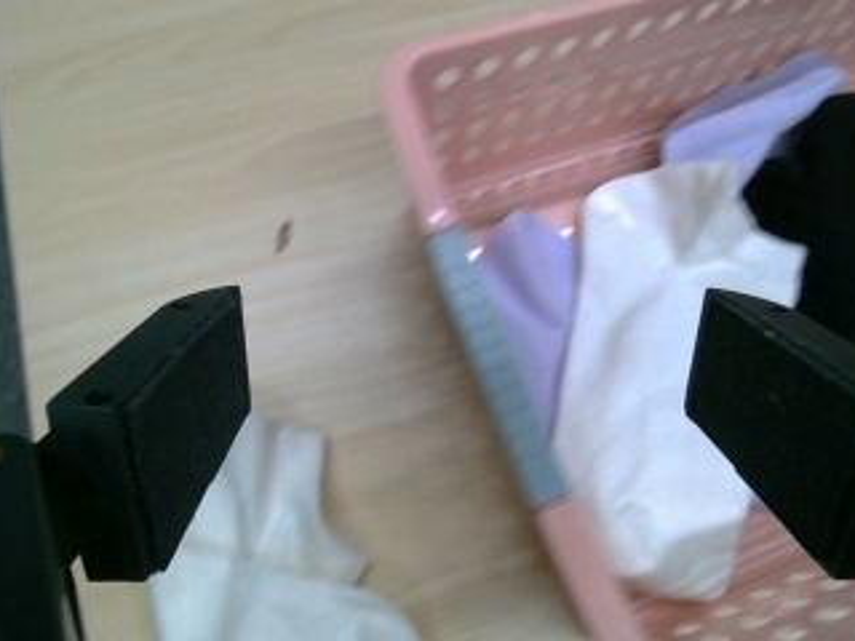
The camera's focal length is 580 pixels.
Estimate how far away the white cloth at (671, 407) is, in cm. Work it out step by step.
Real size ~ 16.7 cm
Edge pixels: (649, 590), (701, 164)
Size in the image = sqrt((701 - 649)**2 + (590 - 164)**2) = 429 px
Depth = focal length * real size / size in the image = 580 * 16.7 / 429 = 22.6 cm
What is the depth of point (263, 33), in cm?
28.5
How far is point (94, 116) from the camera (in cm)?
26.5
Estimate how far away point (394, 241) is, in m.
0.25
